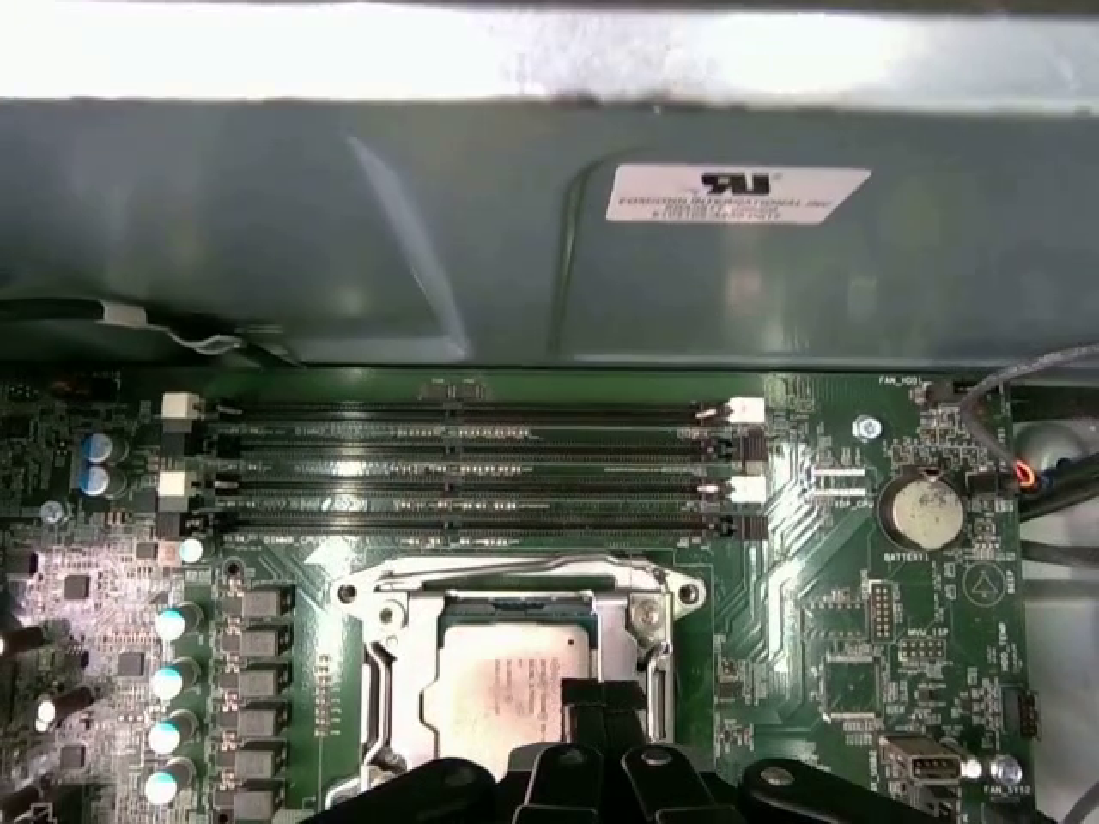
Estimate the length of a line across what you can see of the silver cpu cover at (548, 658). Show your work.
Real size ≈ 8.3 cm
Opposite edges: (363, 675), (672, 647)
Size in the image = √((672 − 363)² + (675 − 647)²) = 310 px
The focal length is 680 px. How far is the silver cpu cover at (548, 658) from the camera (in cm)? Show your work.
Distance from the camera = focal length × real size / size in the image = 680 × 8.3 / 310 = 18.2 cm
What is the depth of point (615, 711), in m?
0.136
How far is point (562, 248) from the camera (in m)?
0.104
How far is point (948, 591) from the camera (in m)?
0.191
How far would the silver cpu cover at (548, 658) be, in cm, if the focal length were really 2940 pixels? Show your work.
Distance from the camera = focal length × real size / size in the image = 2940 × 8.3 / 310 = 78.7 cm
